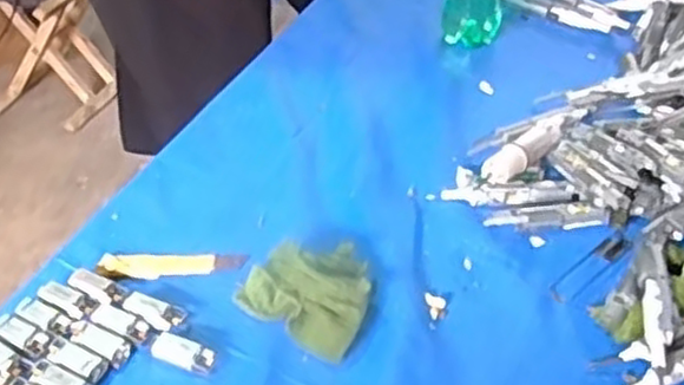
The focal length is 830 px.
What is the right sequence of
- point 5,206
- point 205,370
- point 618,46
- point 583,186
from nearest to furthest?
point 205,370
point 583,186
point 618,46
point 5,206

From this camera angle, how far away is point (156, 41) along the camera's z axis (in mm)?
1033

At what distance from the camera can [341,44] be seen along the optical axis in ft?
2.905

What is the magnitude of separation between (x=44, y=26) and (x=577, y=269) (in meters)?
1.470

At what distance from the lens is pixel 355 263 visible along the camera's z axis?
0.613 metres

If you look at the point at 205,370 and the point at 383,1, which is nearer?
the point at 205,370

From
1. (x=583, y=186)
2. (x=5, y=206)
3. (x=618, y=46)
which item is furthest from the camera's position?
(x=5, y=206)

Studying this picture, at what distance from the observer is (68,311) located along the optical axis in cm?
59.5

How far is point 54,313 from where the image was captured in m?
0.594

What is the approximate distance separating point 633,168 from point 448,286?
0.179m

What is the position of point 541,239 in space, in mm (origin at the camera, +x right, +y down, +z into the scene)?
(154, 36, 655)

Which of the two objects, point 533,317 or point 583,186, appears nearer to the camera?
point 533,317

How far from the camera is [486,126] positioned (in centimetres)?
77.6

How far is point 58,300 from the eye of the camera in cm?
60.1

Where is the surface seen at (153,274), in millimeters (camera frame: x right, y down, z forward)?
(-147, 64, 637)

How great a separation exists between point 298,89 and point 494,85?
19.3cm

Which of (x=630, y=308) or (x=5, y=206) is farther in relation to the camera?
(x=5, y=206)

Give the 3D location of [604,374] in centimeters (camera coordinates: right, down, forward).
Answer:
(17.0, 11.9, 55.2)

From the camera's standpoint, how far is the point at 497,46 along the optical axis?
0.883 metres

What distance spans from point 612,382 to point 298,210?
0.274 metres

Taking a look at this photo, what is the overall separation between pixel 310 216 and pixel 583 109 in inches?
10.88

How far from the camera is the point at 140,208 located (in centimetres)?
69.3

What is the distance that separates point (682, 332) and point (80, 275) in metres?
0.430
